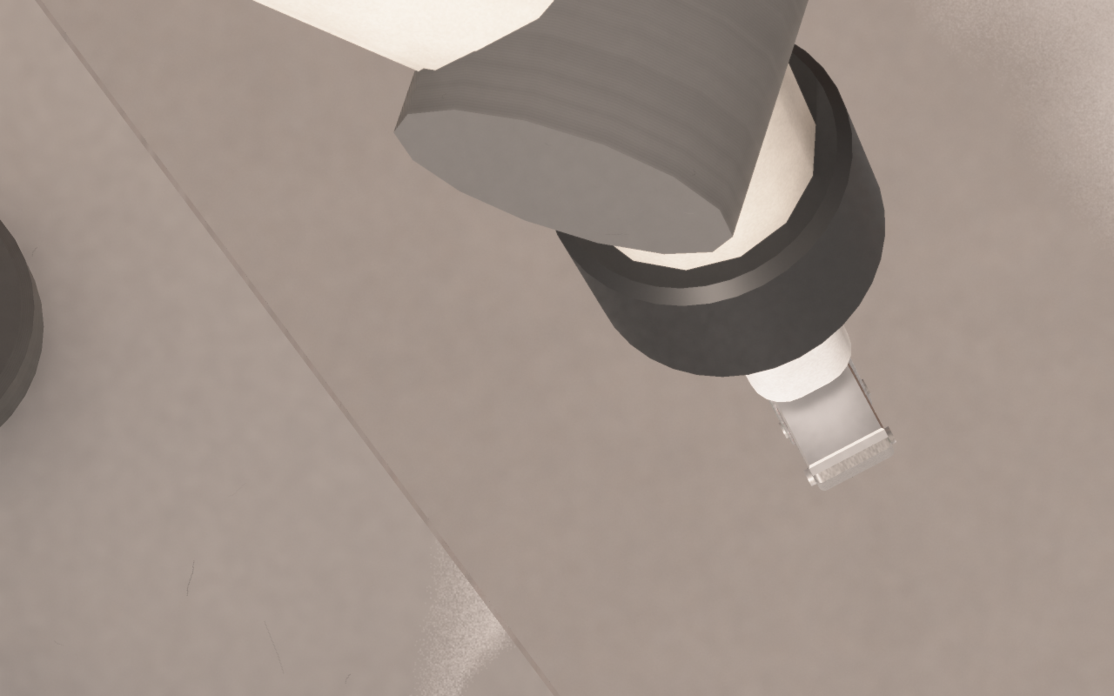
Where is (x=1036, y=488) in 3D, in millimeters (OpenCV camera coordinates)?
(261, 76, 2025)

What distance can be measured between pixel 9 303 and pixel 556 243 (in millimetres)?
807

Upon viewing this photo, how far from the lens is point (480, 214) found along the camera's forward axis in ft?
6.75

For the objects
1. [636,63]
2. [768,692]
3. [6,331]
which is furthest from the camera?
[768,692]

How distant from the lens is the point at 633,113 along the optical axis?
75.2 centimetres

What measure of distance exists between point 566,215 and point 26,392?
0.52 metres

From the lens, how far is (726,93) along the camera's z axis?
30.13 inches

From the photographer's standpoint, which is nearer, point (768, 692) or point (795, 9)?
point (795, 9)

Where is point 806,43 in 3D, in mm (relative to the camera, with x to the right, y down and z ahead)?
(140, -170, 2084)

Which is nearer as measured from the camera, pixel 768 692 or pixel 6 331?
pixel 6 331

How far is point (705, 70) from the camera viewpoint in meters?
0.76

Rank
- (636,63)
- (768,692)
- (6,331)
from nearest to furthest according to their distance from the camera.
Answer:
(636,63)
(6,331)
(768,692)

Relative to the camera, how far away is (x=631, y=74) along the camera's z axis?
75.3 cm

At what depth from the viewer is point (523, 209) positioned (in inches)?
31.99

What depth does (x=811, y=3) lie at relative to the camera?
6.857ft

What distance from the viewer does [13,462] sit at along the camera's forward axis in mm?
1293

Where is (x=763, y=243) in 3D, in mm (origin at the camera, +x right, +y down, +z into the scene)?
(47, -24, 842)

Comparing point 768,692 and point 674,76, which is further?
point 768,692

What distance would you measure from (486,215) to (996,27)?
30.6 cm

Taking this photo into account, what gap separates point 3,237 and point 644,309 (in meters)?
0.47

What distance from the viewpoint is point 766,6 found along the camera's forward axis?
0.77 metres

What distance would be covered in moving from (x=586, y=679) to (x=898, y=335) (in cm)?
25.7

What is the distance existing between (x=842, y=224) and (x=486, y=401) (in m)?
1.19
